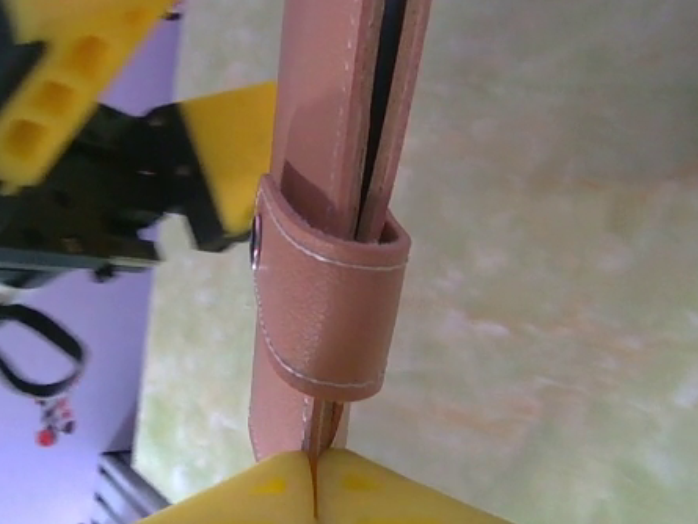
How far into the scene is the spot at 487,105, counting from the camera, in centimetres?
29.3
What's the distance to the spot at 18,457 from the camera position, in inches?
23.3
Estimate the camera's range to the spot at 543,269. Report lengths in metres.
0.263
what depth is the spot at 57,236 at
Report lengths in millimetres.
177
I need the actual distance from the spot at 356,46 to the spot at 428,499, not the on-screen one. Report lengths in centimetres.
5.8
